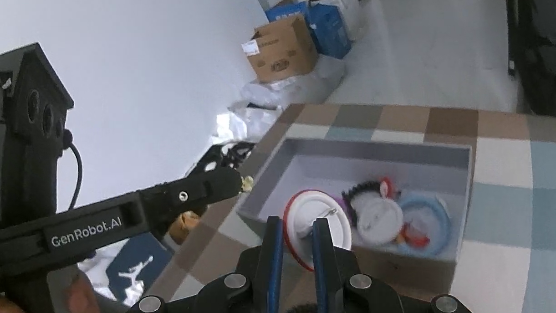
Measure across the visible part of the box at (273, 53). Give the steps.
True size ≈ 28.9 cm
Edge pixels: (250, 62), (311, 39)
Size in the image = √((311 - 250)² + (62 - 39)²) = 65 px
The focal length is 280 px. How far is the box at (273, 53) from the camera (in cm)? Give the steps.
Depth = focal length · true size / size in the image = 280 · 28.9 / 65 = 124.5 cm
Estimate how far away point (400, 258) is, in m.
0.162
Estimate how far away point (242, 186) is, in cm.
17.1
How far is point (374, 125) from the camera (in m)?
0.347
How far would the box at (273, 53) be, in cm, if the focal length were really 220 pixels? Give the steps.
Depth = focal length · true size / size in the image = 220 · 28.9 / 65 = 97.8 cm
